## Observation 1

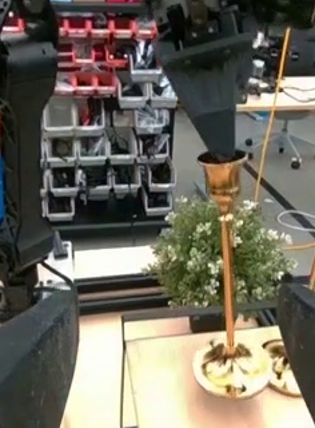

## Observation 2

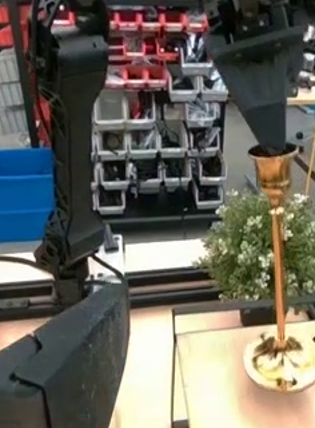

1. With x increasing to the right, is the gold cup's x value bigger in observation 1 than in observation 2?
no
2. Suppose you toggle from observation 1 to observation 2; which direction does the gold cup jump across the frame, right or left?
right
